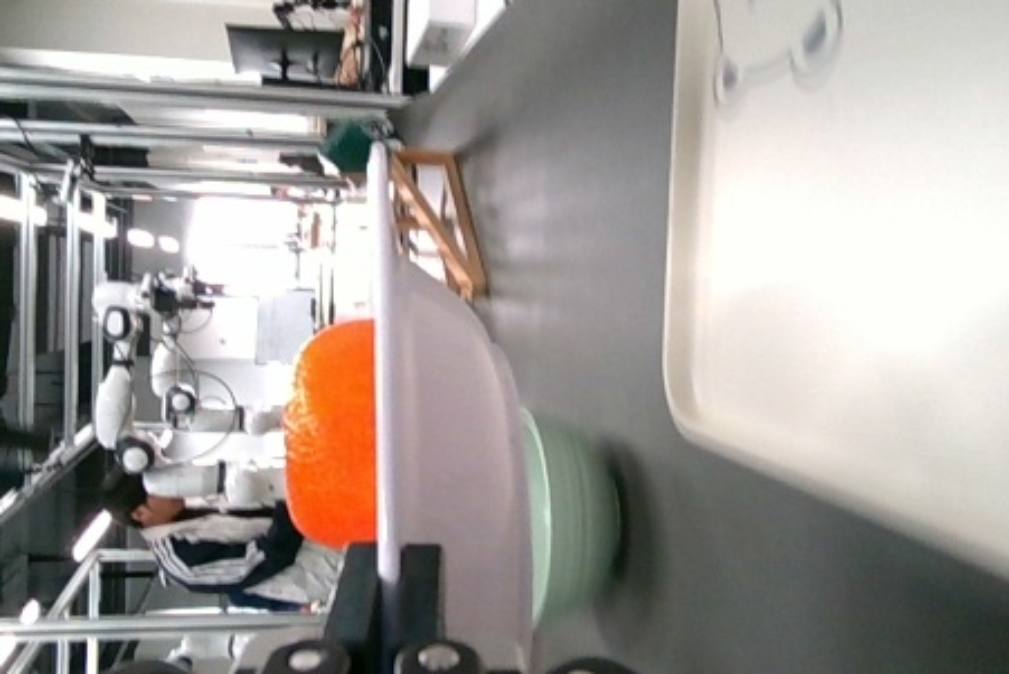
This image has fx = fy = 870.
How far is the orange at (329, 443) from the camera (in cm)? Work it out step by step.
Physical size ≈ 5.7 cm
Opposite edges: (329, 328), (329, 545)
Apparent size = 545 - 328 = 217 px
Distance from the camera = focal length · physical size / apparent size = 870 · 5.7 / 217 = 22.9 cm
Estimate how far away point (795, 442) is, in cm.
35.0
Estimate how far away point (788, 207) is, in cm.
36.2
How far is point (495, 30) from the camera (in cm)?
93.7
